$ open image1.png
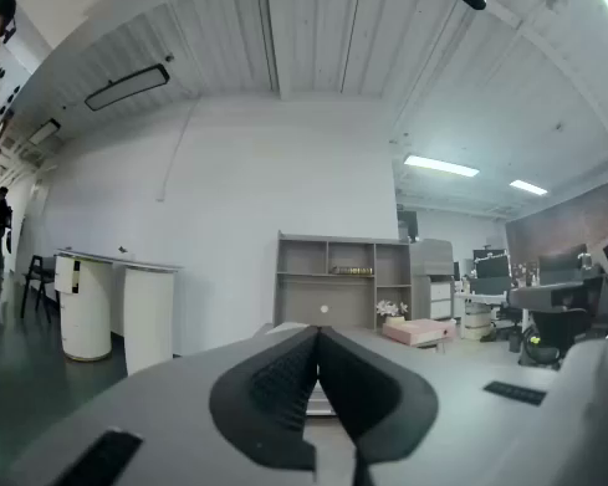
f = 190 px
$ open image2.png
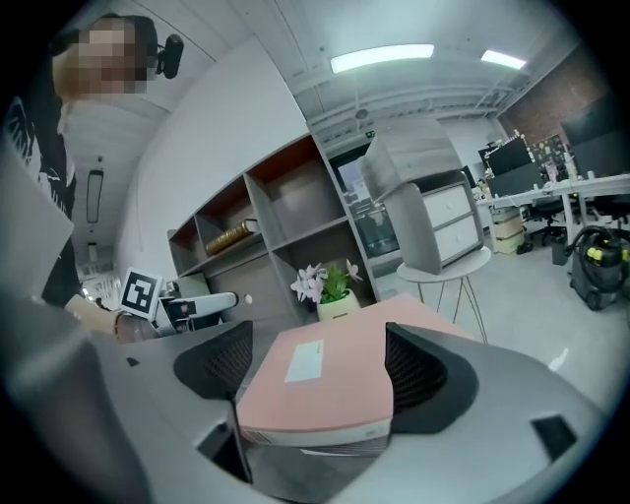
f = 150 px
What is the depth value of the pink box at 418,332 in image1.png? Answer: 2.4 feet
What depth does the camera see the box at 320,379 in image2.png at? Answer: 0.5 feet
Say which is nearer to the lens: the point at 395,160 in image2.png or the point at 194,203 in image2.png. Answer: The point at 395,160 in image2.png
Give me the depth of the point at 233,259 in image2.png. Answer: 2.1 feet
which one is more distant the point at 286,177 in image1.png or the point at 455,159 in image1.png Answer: The point at 455,159 in image1.png
